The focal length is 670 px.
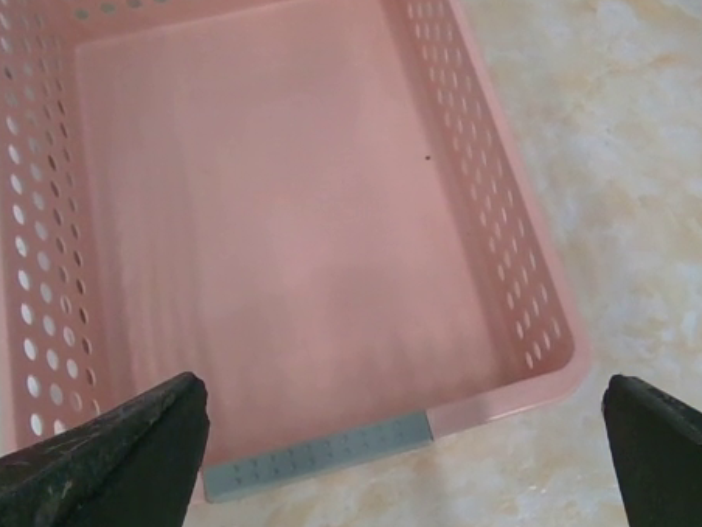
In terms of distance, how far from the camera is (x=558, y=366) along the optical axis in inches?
9.91

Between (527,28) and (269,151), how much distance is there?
171 millimetres

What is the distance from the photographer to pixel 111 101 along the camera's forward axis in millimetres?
398

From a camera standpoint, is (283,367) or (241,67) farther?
(241,67)

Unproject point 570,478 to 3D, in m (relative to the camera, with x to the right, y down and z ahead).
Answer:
(0.102, 0.099, 0.297)

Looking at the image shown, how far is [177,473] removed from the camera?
0.13 m

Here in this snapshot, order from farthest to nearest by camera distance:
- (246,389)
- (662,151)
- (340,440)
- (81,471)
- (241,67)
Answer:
(241,67), (662,151), (246,389), (340,440), (81,471)

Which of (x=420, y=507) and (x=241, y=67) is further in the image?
(x=241, y=67)

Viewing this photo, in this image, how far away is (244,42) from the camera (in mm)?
407

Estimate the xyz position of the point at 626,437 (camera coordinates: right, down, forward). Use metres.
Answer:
(0.056, 0.035, 0.129)

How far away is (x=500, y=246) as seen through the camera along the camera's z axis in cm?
30.6

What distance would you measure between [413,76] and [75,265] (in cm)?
20.4

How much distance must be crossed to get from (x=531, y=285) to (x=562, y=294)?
28 mm

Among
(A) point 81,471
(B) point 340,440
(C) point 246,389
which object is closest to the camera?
(A) point 81,471

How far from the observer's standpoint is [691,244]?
0.34 metres

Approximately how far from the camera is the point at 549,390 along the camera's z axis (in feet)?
0.76

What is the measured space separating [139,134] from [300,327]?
146 millimetres

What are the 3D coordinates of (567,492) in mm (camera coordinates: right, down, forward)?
(100, 105, 295)

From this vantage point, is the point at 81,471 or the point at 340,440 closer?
the point at 81,471

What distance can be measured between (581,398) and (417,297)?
0.09m

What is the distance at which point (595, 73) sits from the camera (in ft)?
1.26

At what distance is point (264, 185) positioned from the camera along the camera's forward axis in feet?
1.21

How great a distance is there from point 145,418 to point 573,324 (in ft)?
0.56
